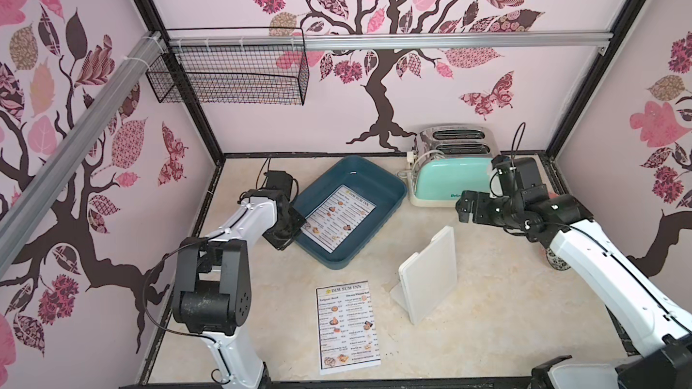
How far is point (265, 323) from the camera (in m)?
0.869
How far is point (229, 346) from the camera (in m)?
0.542
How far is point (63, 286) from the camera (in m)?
0.645
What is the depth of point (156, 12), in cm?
87.2
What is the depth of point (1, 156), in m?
0.534
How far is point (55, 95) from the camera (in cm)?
62.9
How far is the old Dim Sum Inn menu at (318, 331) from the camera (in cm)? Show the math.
Edge pixels: (316, 287), (320, 375)
Actual size ≈ 20.6 cm
Size in the image = √((320 - 316)² + (375 - 287)²) = 88 px
Focal length ≈ 350 px
Depth = focal length · actual size / size in the image = 350 · 20.6 / 88 = 81.9 cm
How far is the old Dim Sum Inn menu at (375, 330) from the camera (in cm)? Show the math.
Edge pixels: (370, 291), (380, 369)
Actual size ≈ 18.1 cm
Size in the image = √((380 - 370)² + (369 - 291)²) = 79 px
Depth = focal length · actual size / size in the image = 350 · 18.1 / 79 = 80.2 cm
